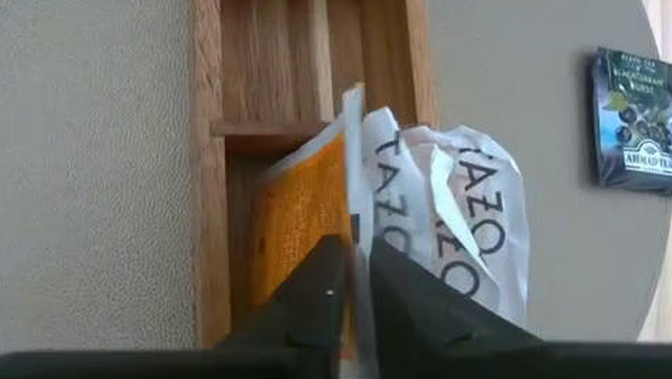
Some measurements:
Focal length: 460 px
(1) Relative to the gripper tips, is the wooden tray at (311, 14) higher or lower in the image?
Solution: higher
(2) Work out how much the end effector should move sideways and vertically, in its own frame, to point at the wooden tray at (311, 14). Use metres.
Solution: left: 0.012 / up: 0.051
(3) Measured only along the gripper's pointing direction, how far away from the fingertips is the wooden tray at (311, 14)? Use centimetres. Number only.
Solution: 10.6
